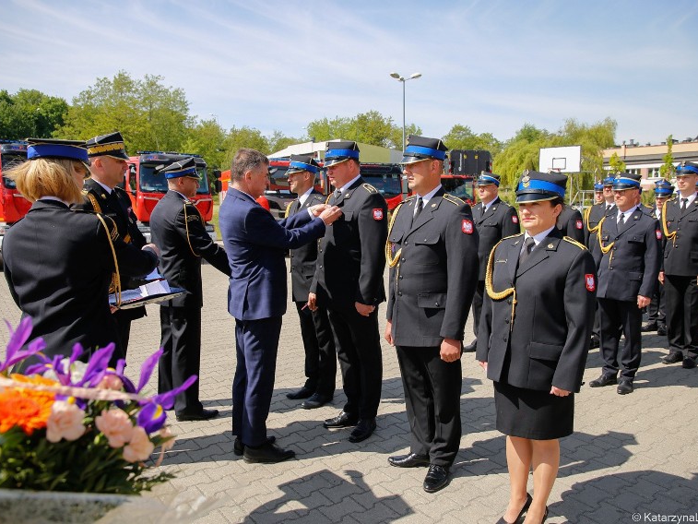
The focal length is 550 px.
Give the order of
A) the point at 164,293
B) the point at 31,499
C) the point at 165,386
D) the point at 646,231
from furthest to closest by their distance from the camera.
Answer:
the point at 646,231 > the point at 165,386 > the point at 164,293 > the point at 31,499

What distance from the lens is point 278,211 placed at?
2375cm

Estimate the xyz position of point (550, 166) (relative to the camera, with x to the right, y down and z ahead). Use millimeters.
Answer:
(12307, -5843, 33572)

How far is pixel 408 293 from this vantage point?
3793 millimetres

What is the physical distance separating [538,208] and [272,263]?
184 centimetres

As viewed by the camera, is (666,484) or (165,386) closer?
(666,484)

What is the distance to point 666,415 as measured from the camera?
16.0ft

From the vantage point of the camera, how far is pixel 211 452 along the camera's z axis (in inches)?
163

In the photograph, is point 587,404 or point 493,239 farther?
point 493,239

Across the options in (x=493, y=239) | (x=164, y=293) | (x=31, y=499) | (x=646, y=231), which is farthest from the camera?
(x=493, y=239)

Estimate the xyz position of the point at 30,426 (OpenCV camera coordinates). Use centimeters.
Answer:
(-82, 43, 143)

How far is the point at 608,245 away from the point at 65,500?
230 inches

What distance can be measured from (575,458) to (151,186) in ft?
50.9

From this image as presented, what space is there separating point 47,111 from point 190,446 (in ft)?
273

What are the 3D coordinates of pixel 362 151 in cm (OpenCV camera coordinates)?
(85, -678, 3381)

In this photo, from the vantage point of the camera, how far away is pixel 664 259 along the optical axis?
6.75 meters

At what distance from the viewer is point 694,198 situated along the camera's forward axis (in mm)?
6701

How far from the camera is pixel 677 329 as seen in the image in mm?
6456

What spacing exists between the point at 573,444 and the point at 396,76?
29.6 m

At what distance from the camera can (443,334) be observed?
11.6ft

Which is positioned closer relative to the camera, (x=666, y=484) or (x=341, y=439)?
(x=666, y=484)

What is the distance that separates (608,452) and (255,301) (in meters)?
2.86

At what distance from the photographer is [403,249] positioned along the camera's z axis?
3.85m
